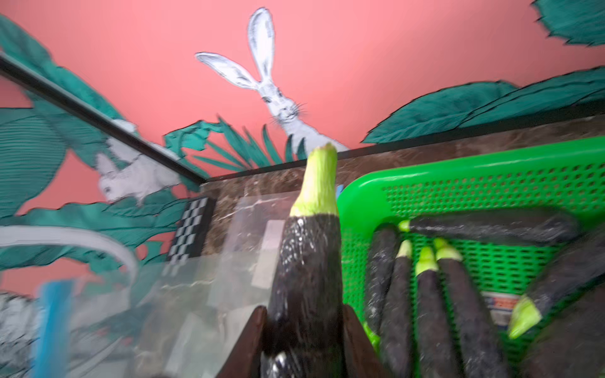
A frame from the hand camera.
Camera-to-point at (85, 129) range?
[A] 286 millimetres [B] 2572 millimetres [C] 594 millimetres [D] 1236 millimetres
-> [C] 594 millimetres
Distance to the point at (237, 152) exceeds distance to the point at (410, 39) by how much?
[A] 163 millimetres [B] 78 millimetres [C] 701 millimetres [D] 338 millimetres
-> [D] 338 millimetres
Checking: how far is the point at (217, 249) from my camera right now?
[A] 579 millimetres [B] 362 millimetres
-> [A] 579 millimetres
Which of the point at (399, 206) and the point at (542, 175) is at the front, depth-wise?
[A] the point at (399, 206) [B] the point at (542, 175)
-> [B] the point at (542, 175)
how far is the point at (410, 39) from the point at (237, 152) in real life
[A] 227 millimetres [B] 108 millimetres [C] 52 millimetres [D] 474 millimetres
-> [D] 474 millimetres
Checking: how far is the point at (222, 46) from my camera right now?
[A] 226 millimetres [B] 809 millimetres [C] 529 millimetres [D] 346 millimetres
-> [D] 346 millimetres
